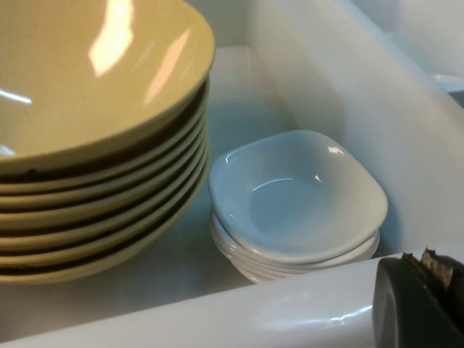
Is the white dishes more than 8 centimetres wide, edge to edge? Return a boolean.
True
What's the camera's distance to the white dishes? Tell me briefly.
It's roughly 36.0 centimetres from the lens.
